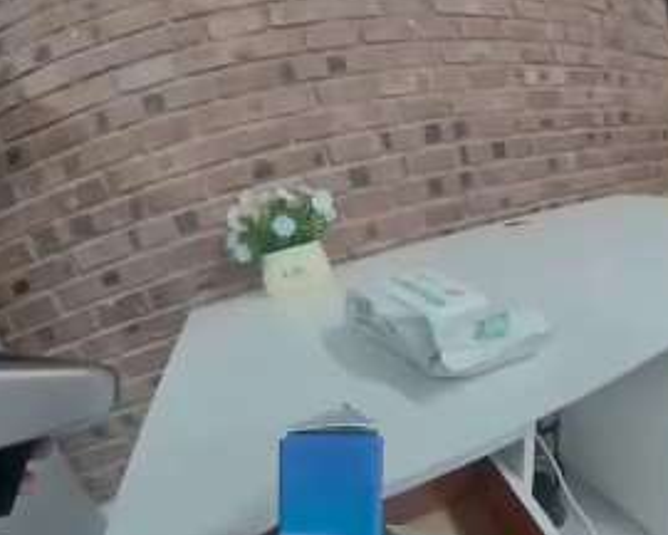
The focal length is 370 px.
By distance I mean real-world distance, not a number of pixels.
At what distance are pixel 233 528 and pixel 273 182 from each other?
650 mm

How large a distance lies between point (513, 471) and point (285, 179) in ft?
2.09

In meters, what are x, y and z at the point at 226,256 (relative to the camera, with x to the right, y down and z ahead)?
(-0.213, -0.025, 0.738)

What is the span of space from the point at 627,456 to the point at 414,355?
0.82 meters

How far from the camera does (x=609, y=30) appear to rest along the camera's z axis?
91.3 centimetres

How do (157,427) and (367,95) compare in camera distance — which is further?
(367,95)

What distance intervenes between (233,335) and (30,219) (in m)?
0.50

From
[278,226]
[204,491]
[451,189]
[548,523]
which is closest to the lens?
[204,491]

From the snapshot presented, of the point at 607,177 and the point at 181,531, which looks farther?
the point at 607,177

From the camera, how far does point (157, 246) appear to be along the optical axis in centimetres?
70.0

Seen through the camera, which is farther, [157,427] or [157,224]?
[157,224]

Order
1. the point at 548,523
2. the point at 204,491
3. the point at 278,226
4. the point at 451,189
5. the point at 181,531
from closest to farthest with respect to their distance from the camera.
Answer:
the point at 181,531
the point at 204,491
the point at 548,523
the point at 278,226
the point at 451,189

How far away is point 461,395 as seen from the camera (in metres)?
0.26

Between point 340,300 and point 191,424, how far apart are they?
291mm

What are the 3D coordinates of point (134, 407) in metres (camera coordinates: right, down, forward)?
(-0.439, 0.291, 0.724)

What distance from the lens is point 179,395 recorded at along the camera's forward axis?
0.37 meters

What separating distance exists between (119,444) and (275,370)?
0.62 metres

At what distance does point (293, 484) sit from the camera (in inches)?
3.00

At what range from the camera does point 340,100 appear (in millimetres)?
754

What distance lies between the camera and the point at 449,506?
366 mm

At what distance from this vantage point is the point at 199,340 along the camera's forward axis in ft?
1.73

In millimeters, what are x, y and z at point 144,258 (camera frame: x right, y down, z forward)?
(-368, -25, 697)

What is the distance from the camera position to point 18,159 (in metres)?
0.60
